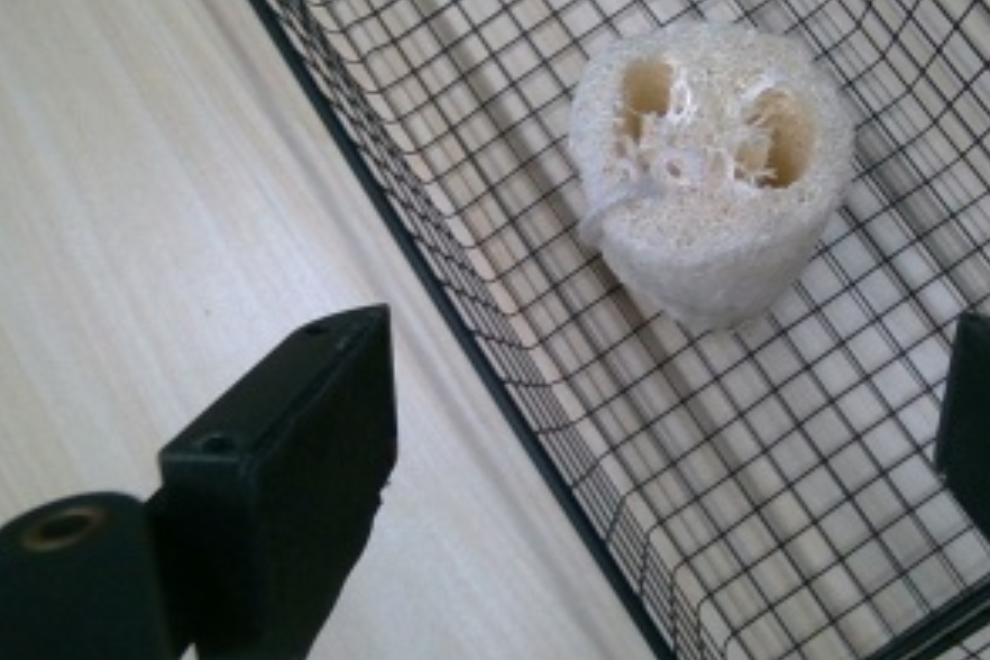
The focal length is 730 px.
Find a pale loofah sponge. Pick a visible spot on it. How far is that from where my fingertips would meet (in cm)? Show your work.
Where the fingertips would meet: pixel (652, 335), depth: about 11.2 cm
Pale loofah sponge: pixel (712, 129), depth: about 15.5 cm
Ahead = object depth - fingertip depth = 15.5 - 11.2 = 4.3 cm
Right of the fingertips: about 1.6 cm
Down from the fingertips: about -4.1 cm
Total distance = sqrt(ahead^2 + right^2 + down^2) = sqrt(4.3^2 + 1.6^2 + (-4.1)^2) = 6.2 cm
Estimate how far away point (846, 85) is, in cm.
23.6
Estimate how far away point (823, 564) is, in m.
0.217
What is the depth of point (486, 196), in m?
0.243
